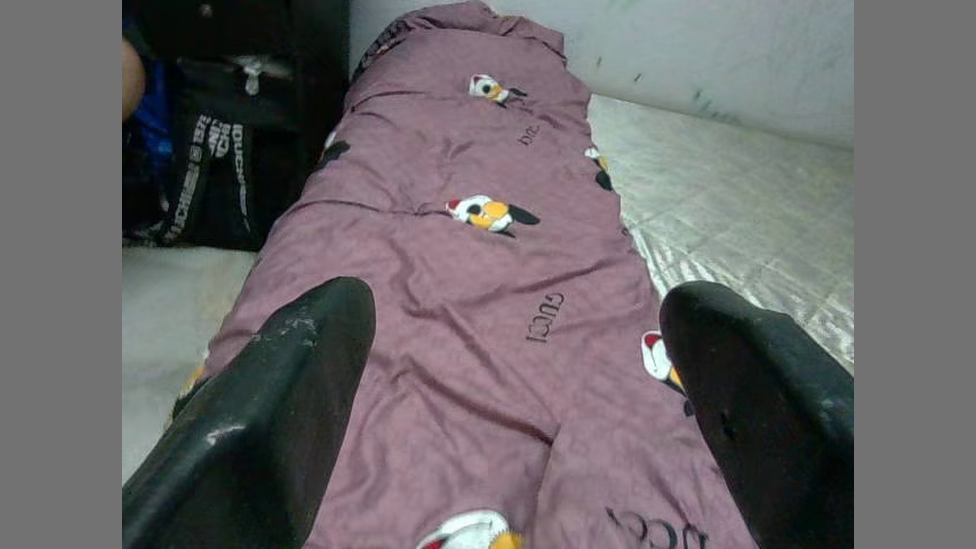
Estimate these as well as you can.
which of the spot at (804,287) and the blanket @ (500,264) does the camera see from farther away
The spot at (804,287)
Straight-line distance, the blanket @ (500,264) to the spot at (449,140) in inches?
13.6 inches
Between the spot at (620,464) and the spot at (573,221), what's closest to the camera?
The spot at (620,464)
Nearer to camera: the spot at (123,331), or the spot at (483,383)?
The spot at (483,383)
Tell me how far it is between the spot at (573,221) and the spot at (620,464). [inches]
16.5 inches
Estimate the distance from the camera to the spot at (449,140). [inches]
33.0 inches
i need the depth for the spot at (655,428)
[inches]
17.5 inches
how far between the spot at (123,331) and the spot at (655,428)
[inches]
38.2 inches
